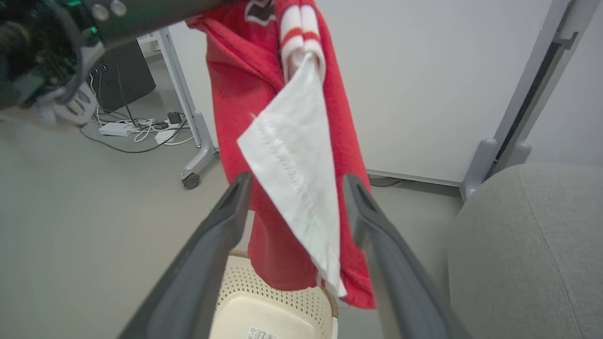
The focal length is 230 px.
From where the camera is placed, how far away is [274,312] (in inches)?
19.91

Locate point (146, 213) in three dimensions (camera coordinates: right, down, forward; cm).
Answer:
(-53.5, 16.1, 79.0)

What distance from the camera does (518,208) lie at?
1.011ft

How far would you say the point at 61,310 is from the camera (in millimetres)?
537

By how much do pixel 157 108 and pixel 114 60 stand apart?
0.403m

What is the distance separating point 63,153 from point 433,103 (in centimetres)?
170.6

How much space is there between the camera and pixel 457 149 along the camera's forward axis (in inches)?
24.93

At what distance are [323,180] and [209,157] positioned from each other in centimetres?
100.7

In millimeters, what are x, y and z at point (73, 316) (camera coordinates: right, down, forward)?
(-558, 369, 525)

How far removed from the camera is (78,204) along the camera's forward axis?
0.847 meters

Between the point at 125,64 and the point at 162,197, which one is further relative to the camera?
the point at 125,64

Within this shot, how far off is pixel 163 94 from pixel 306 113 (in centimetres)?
204.3

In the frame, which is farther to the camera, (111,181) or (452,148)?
(111,181)

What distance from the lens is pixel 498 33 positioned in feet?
1.488

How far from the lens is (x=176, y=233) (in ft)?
2.337

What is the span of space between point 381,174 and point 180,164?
2.754 feet

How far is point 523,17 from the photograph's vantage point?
424 millimetres

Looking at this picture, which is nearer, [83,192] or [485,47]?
[485,47]

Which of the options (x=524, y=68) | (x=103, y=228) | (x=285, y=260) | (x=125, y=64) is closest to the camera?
(x=285, y=260)

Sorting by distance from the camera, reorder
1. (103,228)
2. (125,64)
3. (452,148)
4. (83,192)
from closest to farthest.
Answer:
(452,148) → (103,228) → (83,192) → (125,64)

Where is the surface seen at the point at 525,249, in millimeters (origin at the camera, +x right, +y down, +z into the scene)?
(275, 101, 265)

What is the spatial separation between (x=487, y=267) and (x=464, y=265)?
76mm

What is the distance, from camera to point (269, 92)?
0.340 ft
